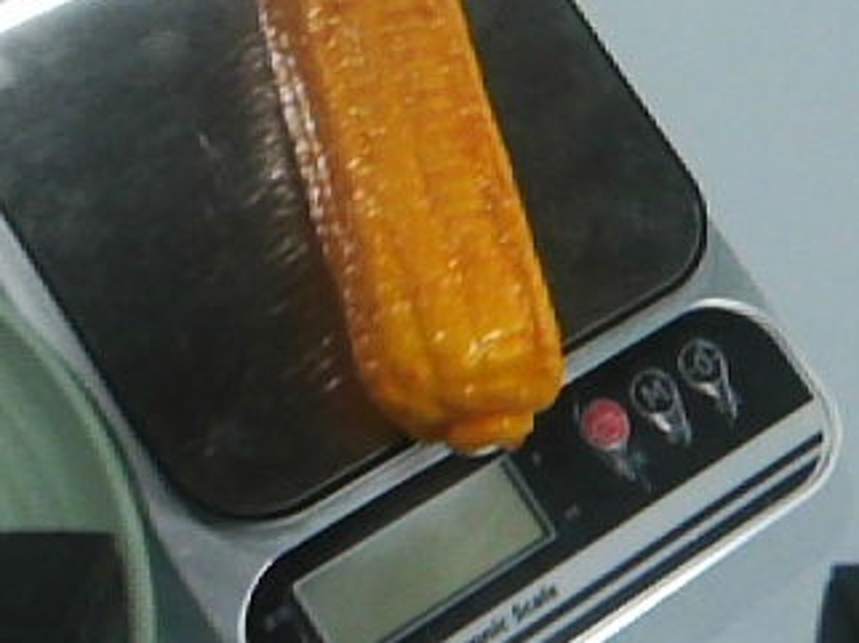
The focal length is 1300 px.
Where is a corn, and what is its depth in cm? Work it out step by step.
Location: (422, 230)
Endpoints: (300, 163), (489, 106)
Size in the image = sqrt((489 - 300)^2 + (163 - 106)^2) = 197 px
Physical size: about 3.9 cm
Distance = focal length * physical size / size in the image = 1300 * 3.9 / 197 = 25.7 cm
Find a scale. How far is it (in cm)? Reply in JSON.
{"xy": [68, 57], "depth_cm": 27.4}
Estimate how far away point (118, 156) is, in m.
0.271
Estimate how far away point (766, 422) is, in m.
0.303
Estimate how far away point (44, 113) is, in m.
0.270
